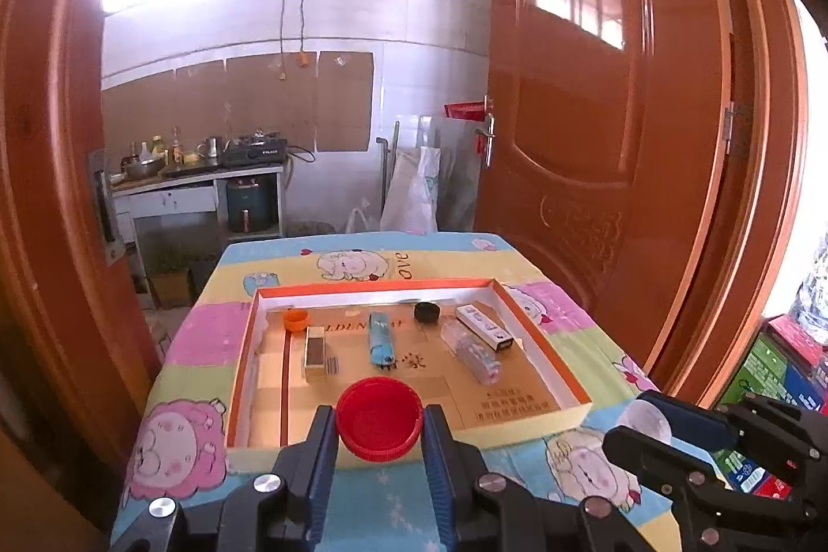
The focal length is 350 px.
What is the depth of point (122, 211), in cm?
141.8
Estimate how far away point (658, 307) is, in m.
0.527
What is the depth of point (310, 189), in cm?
205.2
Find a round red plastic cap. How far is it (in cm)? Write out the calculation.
Location: (379, 419)
Edges: (379, 375), (379, 462)
Apparent size = 462 - 375 = 87 px
Actual size ~ 3.1 cm
Distance = focal length * actual size / apparent size = 350 * 3.1 / 87 = 12.5 cm
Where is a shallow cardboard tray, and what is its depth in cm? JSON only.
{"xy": [569, 377], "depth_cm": 29.8}
